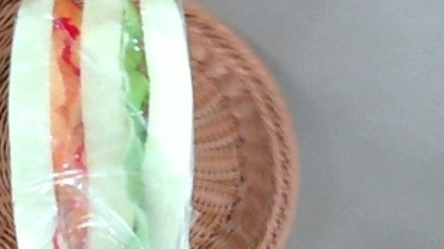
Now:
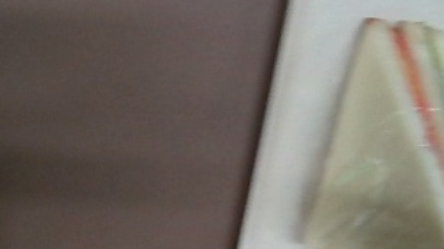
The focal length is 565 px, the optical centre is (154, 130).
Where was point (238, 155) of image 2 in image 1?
out of view
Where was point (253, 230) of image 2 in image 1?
out of view
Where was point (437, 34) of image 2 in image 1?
out of view
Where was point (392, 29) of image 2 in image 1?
out of view
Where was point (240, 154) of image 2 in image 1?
out of view
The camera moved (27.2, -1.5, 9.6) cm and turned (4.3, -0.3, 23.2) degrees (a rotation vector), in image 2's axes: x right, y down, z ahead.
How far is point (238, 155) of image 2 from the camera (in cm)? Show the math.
Same point in image 1: out of view, so can't triangulate
Depth ≈ 35.0 cm
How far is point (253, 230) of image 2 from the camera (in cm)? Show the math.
Same point in image 1: out of view, so can't triangulate
Depth ≈ 35.9 cm
